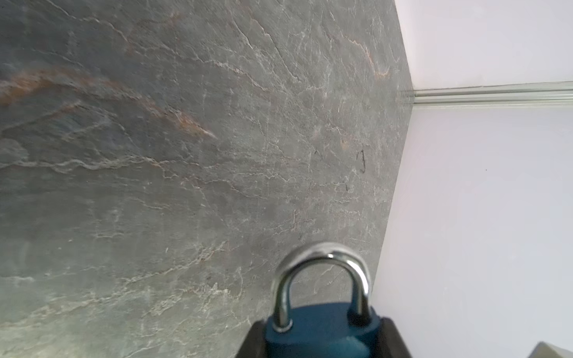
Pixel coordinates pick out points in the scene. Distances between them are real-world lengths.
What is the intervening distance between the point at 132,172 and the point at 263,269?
0.15m

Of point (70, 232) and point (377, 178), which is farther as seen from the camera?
point (377, 178)

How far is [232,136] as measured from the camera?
8.68 inches

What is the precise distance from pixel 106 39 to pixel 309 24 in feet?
0.65

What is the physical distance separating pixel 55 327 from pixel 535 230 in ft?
2.38

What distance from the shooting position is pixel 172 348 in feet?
0.65

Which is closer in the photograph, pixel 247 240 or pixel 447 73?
pixel 247 240

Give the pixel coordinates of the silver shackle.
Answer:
(319,276)

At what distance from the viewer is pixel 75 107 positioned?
144mm

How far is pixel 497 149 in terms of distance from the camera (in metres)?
0.57

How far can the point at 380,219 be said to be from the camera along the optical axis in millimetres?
548

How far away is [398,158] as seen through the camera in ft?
2.03

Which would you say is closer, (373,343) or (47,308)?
(373,343)

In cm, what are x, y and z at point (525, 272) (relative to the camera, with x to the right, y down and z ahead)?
(48.6, 17.8, 47.9)

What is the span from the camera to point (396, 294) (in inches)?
23.02

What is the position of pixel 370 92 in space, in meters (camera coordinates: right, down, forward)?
(0.145, -0.136, 0.436)

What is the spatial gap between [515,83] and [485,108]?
7.5cm

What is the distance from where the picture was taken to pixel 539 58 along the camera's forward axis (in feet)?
1.65
